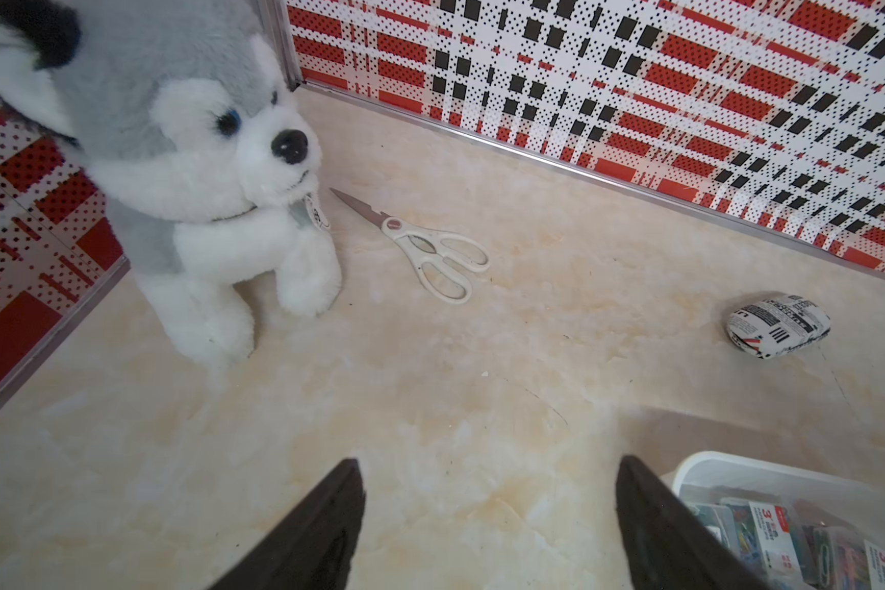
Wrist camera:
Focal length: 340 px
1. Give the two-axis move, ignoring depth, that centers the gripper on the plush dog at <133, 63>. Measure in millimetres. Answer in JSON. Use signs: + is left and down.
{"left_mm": 145, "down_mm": -99}
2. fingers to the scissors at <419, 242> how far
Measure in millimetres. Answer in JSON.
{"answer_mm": 310}
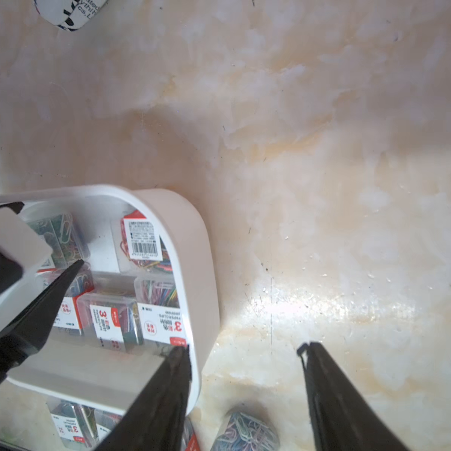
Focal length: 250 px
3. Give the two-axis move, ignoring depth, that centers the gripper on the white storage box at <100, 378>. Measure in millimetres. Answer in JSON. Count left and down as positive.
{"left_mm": 142, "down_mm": 150}
